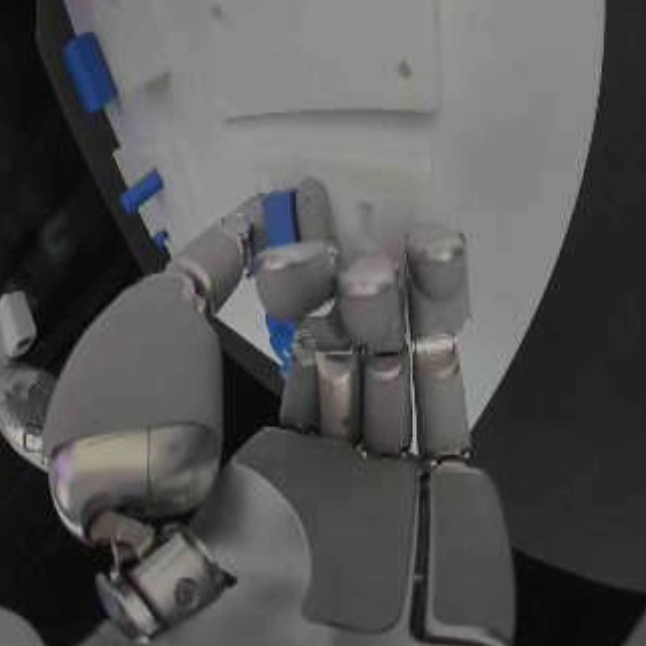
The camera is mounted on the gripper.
Input: Find the depth of the spot at pixel (218, 51). Give it in cm. Answer in a sentence.
Output: The spot at pixel (218, 51) lies at roughly 9.2cm from the camera.
Input: Tell me the distance from the camera to the spot at pixel (206, 5). Give it in cm. Tell me briefly.
Output: The spot at pixel (206, 5) sits 8.2cm from the camera.
Input: How far is the spot at pixel (125, 109) from me, looking through this camera in cm? Answer in a sentence.
Output: By my estimate, the spot at pixel (125, 109) is 17.5cm from the camera.
